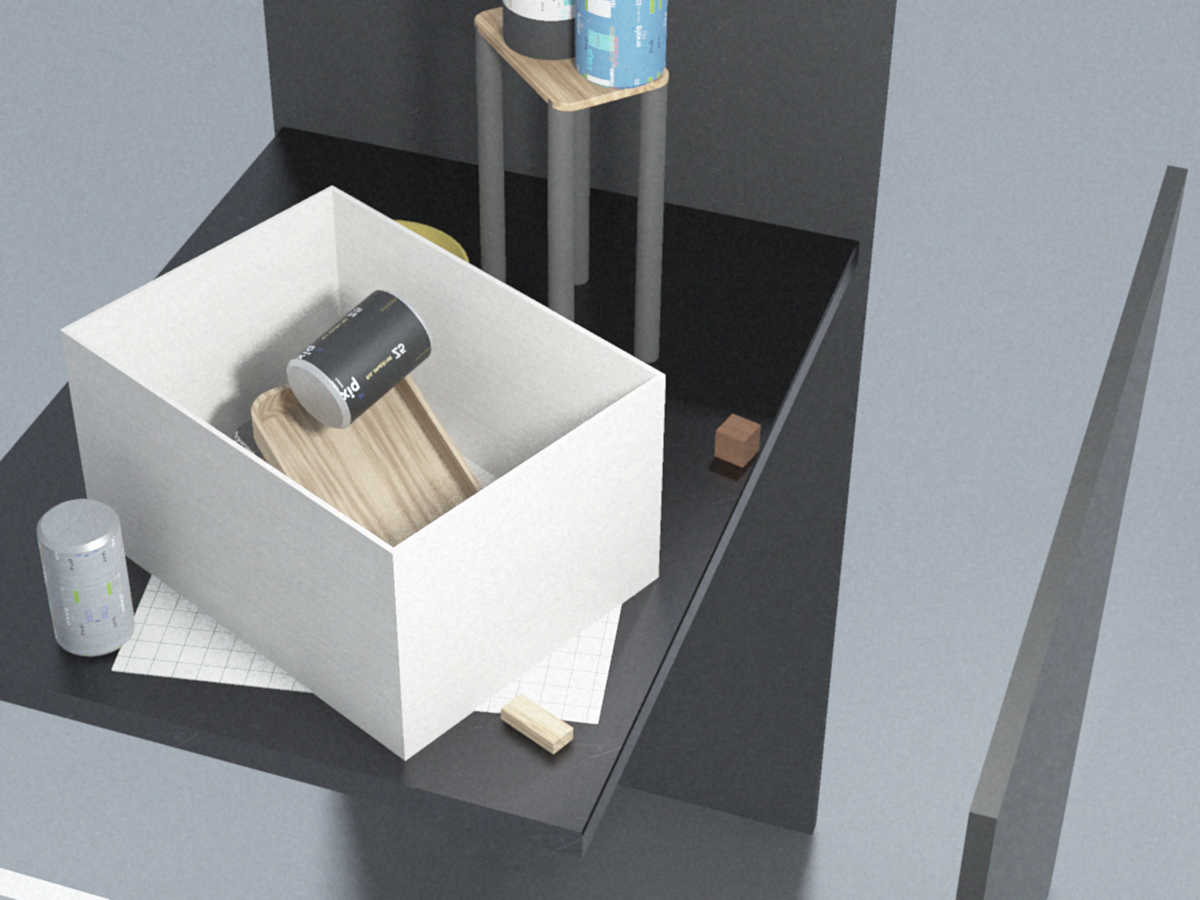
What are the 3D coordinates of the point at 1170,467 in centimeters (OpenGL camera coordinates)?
(85.2, -2.6, -365.5)

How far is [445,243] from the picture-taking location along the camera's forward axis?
7.872 feet

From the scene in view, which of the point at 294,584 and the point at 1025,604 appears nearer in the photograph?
the point at 294,584

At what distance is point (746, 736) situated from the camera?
301.5 cm

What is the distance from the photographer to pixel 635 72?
6.953 ft

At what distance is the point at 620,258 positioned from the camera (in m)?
2.486

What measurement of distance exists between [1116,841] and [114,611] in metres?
1.544

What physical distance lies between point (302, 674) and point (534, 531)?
234 millimetres

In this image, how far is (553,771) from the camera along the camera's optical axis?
6.352 ft

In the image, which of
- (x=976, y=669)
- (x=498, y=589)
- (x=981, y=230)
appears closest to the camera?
(x=498, y=589)

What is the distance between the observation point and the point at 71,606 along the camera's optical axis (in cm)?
199.0

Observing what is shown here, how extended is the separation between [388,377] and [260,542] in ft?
0.702

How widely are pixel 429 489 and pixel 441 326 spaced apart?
0.149 metres

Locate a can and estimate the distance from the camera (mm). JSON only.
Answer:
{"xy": [359, 359], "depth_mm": 2062}

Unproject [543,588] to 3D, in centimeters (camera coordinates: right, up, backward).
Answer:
(-4.6, -11.2, -198.3)

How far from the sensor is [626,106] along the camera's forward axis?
8.236 feet

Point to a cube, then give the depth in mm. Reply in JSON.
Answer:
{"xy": [737, 440], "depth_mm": 2215}

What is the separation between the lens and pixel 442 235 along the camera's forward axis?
2.399 meters

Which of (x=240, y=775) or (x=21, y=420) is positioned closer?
(x=240, y=775)
